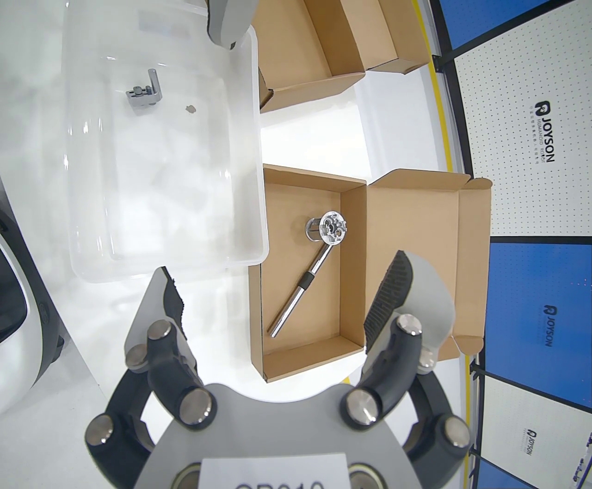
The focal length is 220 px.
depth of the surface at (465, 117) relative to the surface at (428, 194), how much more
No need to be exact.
Roughly 1142 mm.
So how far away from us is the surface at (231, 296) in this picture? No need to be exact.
Roughly 359 mm.
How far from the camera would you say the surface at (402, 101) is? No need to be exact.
Roughly 1507 mm.
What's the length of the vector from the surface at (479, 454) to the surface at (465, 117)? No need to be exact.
Roughly 3662 mm.
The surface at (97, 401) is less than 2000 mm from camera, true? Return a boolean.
True
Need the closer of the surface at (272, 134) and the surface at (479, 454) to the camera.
The surface at (272, 134).
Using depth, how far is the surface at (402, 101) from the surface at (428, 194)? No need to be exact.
Roughly 1523 mm.
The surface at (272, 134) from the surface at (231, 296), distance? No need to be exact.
Roughly 284 mm.
